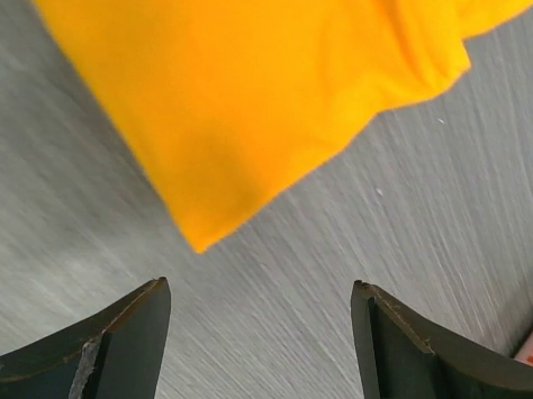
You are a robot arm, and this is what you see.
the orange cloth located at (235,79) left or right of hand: Left.
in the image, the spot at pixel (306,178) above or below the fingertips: Above.
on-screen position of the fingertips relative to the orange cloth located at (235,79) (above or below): Below.
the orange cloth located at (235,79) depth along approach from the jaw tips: 9 cm.
